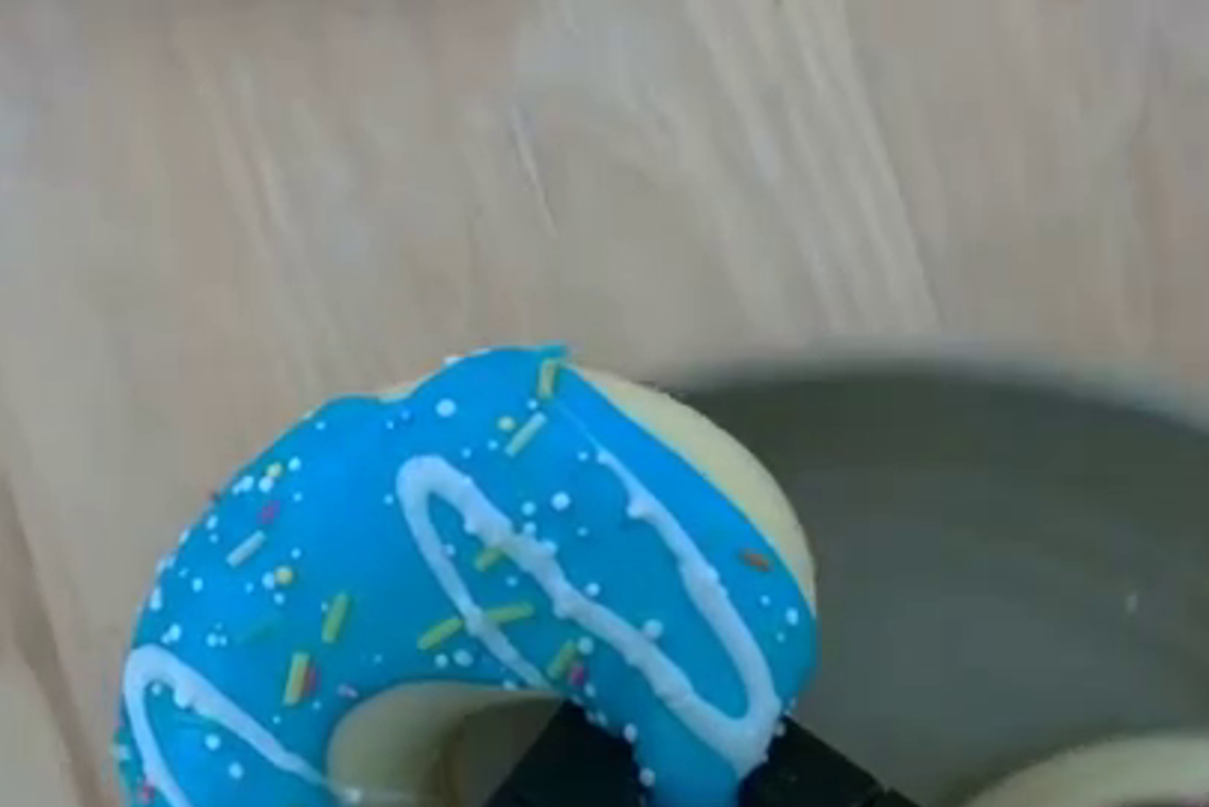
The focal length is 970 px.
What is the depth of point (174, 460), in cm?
14.6
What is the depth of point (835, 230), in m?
0.13
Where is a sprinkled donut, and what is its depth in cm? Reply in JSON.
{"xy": [504, 534], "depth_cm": 8.3}
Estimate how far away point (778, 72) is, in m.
0.13
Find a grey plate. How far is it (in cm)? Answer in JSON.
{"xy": [1106, 576], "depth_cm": 12.5}
